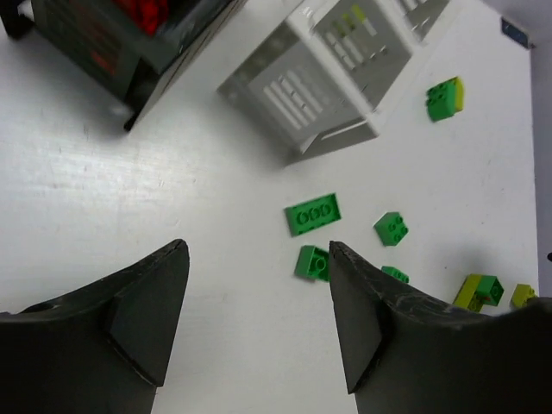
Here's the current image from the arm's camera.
If an editor dragged the two together until they overlapped, respecting occlusion by depth, which of the yellow-green lego at pixel (523, 292) or the green lego at pixel (307, 216) would get covered?
the yellow-green lego

If the yellow-green lego at pixel (523, 292) is struck on the side facing away from the small green brick at pixel (311, 266), which way does it get knocked from the camera's view, left or right?
left

Compared with the small green brick at pixel (311, 266), does the yellow-green lego at pixel (523, 292) need the focus ring turned more toward infinity?
yes

A person stands opposite the camera, facing it. Is 'reach right from the yellow-green lego at pixel (523, 292)' the right advice for getting the green lego at pixel (307, 216)?
yes

In standard image coordinates, where y grows downward, which of the yellow-green lego at pixel (523, 292) or the green lego at pixel (307, 216) has the smaller y value?
the green lego

